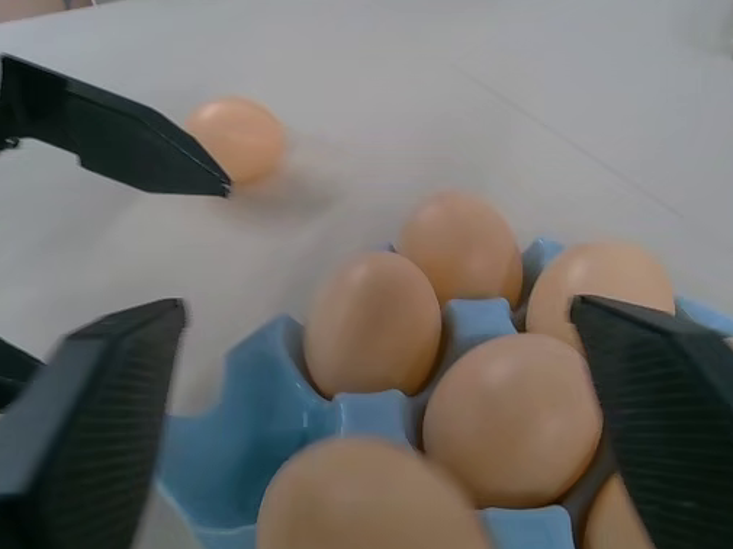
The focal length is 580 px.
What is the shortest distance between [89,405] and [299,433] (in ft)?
0.33

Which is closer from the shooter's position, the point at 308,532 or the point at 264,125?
the point at 308,532

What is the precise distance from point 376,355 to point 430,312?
0.02 meters

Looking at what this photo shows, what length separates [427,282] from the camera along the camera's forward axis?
17.7cm

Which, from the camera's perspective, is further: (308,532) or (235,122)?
(235,122)

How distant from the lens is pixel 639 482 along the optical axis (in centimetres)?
8.2

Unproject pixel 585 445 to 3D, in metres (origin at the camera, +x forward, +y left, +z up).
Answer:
(0.133, -0.051, -0.040)

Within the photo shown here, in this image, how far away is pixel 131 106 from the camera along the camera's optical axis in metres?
0.18

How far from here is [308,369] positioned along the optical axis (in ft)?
0.56

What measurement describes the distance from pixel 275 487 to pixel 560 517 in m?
0.06

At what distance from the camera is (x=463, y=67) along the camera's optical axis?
0.41 metres

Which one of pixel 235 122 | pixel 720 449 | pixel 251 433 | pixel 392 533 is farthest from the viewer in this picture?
pixel 235 122

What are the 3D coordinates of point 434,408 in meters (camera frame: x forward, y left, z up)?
(0.152, -0.018, -0.036)

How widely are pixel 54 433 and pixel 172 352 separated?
35mm

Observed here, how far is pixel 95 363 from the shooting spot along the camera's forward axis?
7.0cm

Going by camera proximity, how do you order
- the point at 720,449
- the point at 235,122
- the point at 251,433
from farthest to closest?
the point at 235,122 → the point at 251,433 → the point at 720,449

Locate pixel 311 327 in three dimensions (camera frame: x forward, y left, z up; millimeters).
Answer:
(174, 17, -16)

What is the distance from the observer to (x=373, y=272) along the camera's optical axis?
0.17m

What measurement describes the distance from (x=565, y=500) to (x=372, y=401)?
53mm

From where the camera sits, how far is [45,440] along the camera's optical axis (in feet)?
0.19

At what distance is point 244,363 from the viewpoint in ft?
0.55

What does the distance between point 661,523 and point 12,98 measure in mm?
207
